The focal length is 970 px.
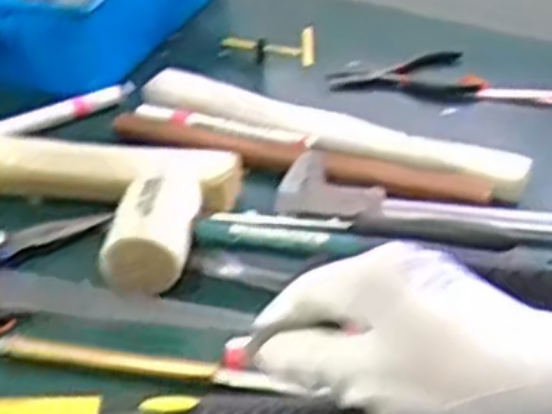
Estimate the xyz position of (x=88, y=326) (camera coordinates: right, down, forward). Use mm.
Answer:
(-104, 67, 559)

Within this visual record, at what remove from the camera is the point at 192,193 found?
0.623 meters

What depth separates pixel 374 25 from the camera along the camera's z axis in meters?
0.973

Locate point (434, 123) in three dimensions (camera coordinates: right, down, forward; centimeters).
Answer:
(12.9, -6.8, 78.6)

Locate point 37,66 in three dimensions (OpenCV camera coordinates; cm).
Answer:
(-18.9, -11.2, 79.3)

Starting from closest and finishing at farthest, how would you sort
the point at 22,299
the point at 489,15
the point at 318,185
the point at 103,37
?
1. the point at 22,299
2. the point at 318,185
3. the point at 103,37
4. the point at 489,15

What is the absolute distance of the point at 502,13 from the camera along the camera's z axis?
1401mm

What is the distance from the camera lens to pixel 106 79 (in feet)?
2.598

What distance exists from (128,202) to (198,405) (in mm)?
165

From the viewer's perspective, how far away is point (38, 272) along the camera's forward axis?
0.605 metres

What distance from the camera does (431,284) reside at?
0.388 meters

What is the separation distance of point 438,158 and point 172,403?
0.298 meters

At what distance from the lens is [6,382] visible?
1.766ft

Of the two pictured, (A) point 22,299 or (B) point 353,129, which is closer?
(A) point 22,299

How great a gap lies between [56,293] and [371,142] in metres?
0.251

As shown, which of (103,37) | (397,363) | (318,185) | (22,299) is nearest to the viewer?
(397,363)

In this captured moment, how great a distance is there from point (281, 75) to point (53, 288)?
34.0 centimetres

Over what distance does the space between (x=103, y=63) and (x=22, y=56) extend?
6.3 centimetres

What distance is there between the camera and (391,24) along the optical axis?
96.5 centimetres

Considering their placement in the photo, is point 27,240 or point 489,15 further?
point 489,15

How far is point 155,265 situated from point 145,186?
0.055 meters

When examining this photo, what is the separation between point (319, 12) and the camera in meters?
0.972
